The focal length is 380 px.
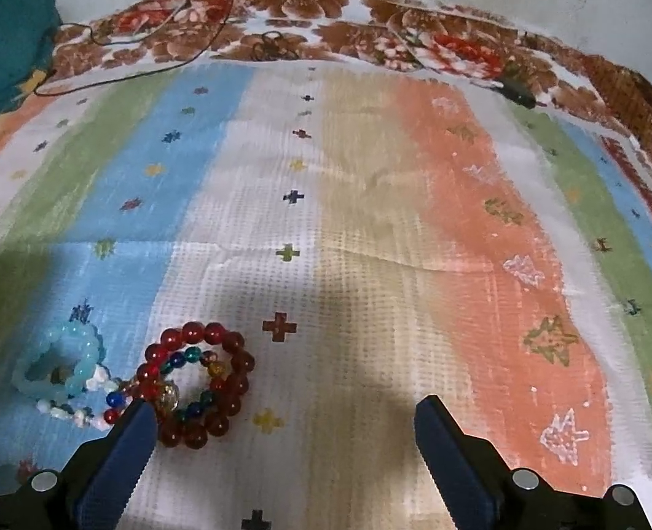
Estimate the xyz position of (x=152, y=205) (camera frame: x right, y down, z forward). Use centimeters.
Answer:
(-14.2, -5.2, 28.8)

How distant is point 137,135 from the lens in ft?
1.203

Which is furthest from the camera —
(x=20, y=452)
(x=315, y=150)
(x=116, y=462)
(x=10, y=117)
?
(x=10, y=117)

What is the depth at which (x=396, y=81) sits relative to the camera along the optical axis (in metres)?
0.503

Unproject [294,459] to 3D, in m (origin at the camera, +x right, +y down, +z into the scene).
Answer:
(-0.015, 0.096, 0.170)

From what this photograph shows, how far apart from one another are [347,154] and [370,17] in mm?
480

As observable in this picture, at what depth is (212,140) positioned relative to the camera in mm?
358

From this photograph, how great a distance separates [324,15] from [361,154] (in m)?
0.489

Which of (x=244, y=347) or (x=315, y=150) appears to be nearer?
(x=244, y=347)

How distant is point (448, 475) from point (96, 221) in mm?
310

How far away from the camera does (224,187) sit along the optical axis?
30.4 centimetres

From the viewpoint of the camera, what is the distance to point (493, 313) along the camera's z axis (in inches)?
9.41

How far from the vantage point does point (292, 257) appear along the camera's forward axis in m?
0.254

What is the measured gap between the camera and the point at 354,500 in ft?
0.519

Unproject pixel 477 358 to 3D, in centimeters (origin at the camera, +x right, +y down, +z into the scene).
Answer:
(9.4, 5.5, 21.6)

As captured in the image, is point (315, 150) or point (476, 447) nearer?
point (476, 447)

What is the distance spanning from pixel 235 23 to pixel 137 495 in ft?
2.552

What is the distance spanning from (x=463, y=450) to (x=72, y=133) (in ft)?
1.647

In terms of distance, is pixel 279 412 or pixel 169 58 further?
pixel 169 58

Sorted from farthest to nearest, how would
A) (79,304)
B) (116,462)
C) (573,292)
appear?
(573,292) → (79,304) → (116,462)

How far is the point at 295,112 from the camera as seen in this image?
0.407 meters

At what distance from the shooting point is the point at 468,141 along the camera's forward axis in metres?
0.402

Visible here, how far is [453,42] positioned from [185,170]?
0.581 meters
